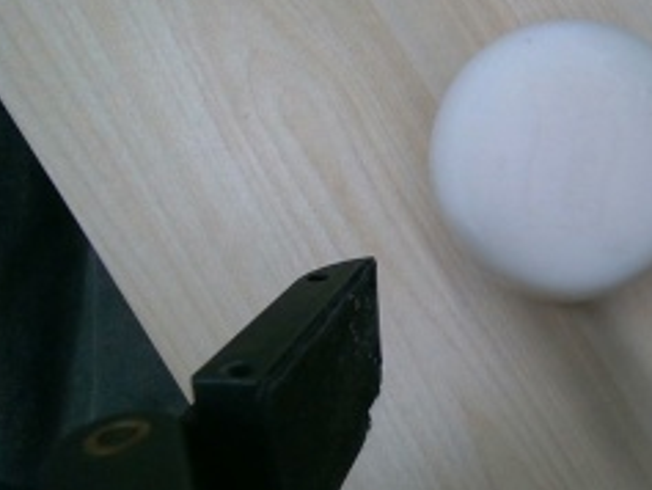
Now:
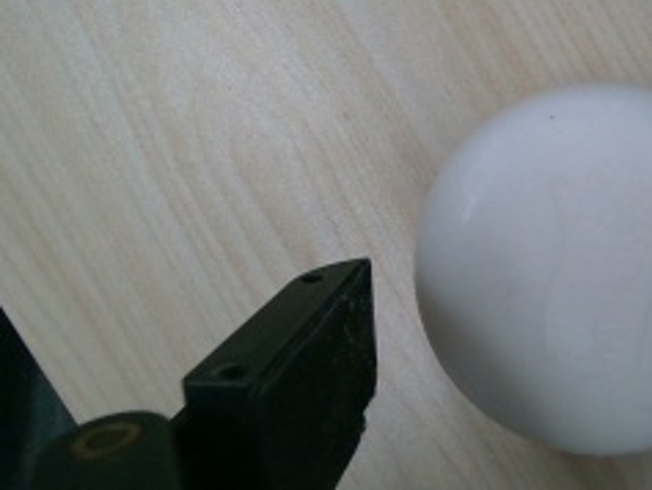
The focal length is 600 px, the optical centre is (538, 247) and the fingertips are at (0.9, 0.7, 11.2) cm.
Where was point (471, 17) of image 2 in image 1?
out of view
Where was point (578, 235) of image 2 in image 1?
[549, 125]
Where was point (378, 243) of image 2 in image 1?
[398, 176]
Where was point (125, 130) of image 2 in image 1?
[196, 97]
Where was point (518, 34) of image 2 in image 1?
[501, 6]
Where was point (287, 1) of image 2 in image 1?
out of view
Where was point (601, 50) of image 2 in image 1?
[565, 16]
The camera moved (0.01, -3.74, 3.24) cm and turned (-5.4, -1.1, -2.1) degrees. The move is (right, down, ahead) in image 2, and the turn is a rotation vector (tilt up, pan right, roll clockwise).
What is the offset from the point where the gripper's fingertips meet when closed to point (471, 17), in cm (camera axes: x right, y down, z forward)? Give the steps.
In image 1: out of view, so can't triangulate
Estimated depth ≈ 12.9 cm
Right of the camera = (x − centre x) × depth ÷ focal length = (471 − 538) × 12.9 ÷ 600 = -1.4 cm
Down from the camera = (y − centre y) × depth ÷ focal length = (17 − 247) × 12.9 ÷ 600 = -4.9 cm
Offset = (right, down, depth) − fingertips = (-1.4, -4.9, 12.9) − (0.9, 0.7, 11.2) = (-2.3, -5.6, 1.7) cm
If I closed now, would that point be between the fingertips? no
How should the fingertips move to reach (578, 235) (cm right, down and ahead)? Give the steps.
In image 1: (549, 125)
Lens distortion: small
Corrected for the turn = (549, 125) rotated by (5.4, 1.1, 2.1) degrees = (567, 65)
Disparity in y = 65 − 235 = -170 px
Pixels from centre = 65 − 247 = -182 px
Depth = (focal length × move down − pixels from centre × move ahead) ÷ disparity = (600 × (-3.74) − (-182) × 3.24) ÷ (-170) = (-2244 − (-589.68)) ÷ (-170) = -1654.32 ÷ (-170) = 9.7 cm
Right of the camera = (x − centre x) × depth ÷ focal length = (578 − 538) × 9.7 ÷ 600 = 0.6 cm
Down from the camera = (y − centre y) × depth ÷ focal length = (235 − 247) × 9.7 ÷ 600 = -0.2 cm
Offset = (right, down, depth) − fingertips = (0.6, -0.2, 9.7) − (0.9, 0.7, 11.2) = (-0.3, -0.9, -1.5) cm
If I closed now, would that point be between the fingertips? maybe
